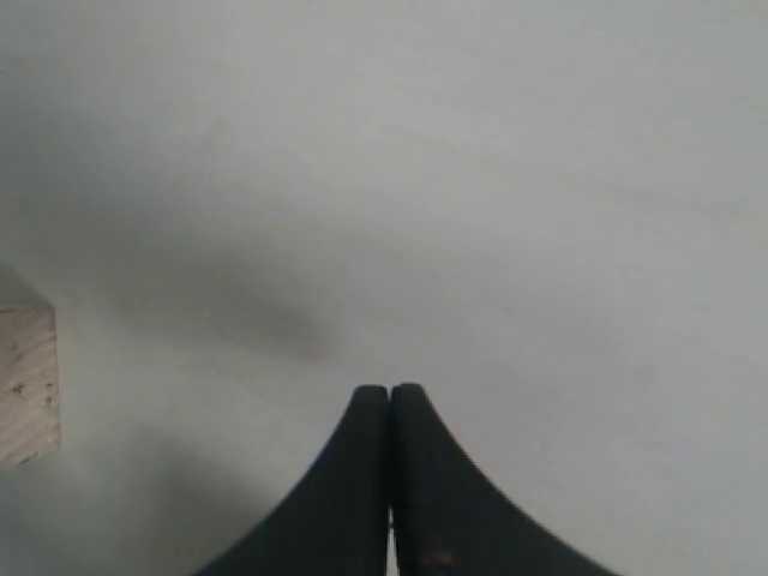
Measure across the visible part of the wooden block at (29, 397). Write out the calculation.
Actual span ≈ 5.8 cm
Edges: (29, 459), (30, 287)
Span in pixels = √((30 − 29)² + (459 − 287)²) = 172 px
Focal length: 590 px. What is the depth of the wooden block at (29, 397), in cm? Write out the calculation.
Distance = focal length × actual span ÷ span in pixels = 590 × 5.8 ÷ 172 = 19.9 cm
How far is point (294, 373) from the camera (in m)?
0.166
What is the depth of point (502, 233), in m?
0.142
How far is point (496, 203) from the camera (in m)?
0.142
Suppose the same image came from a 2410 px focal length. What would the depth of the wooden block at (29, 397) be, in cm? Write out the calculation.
Distance = focal length × actual span ÷ span in pixels = 2410 × 5.8 ÷ 172 = 81.3 cm
